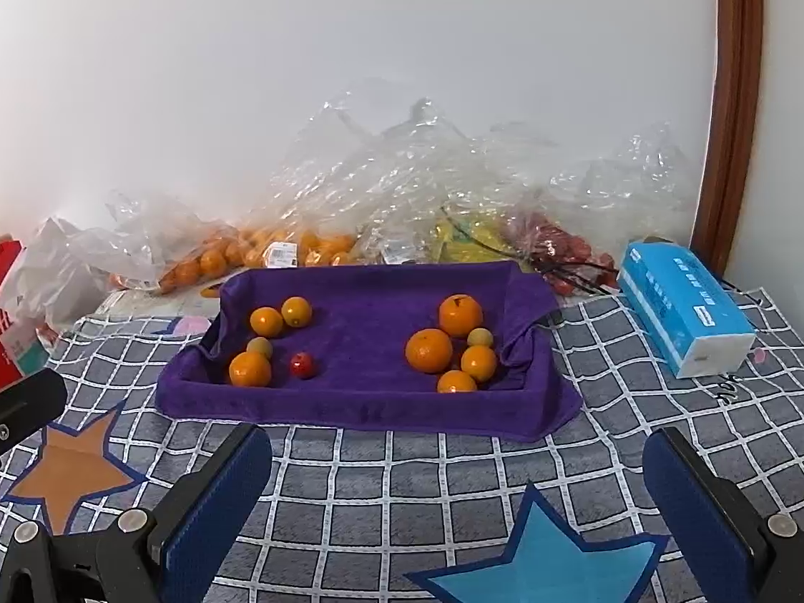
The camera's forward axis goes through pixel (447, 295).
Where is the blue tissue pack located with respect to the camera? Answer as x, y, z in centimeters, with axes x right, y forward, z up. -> (21.4, 34.7, -2.7)
